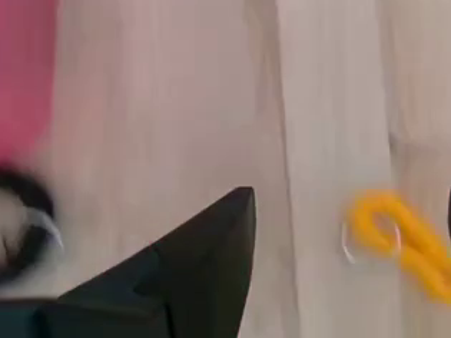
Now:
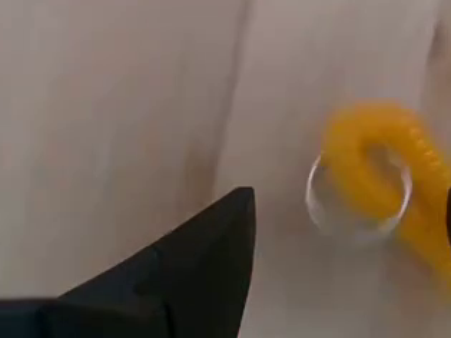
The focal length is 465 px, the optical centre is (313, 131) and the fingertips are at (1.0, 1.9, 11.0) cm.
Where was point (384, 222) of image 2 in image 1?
[390, 255]
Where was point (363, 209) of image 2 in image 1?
[376, 249]
